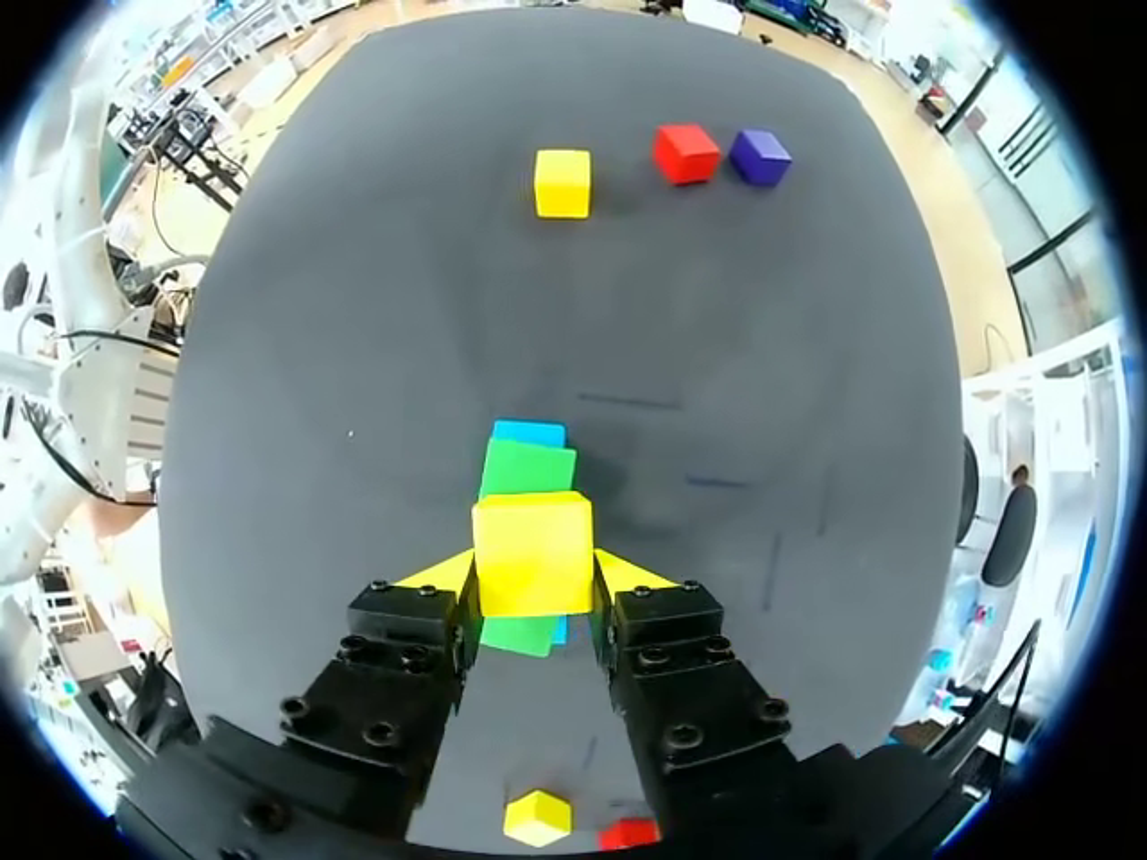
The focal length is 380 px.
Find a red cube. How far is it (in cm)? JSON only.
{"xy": [687, 153], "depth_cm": 17.5}
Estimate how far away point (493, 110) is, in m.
0.221
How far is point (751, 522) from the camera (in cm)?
17.4
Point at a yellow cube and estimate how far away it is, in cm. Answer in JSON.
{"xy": [560, 169], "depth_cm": 17.5}
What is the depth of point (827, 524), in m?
0.170
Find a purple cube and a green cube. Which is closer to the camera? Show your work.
Purple cube: at (758, 156), depth ≈ 17.7 cm
Green cube: at (520, 466), depth ≈ 12.5 cm
Compare the depths: 12.5 < 17.7
Closer: green cube
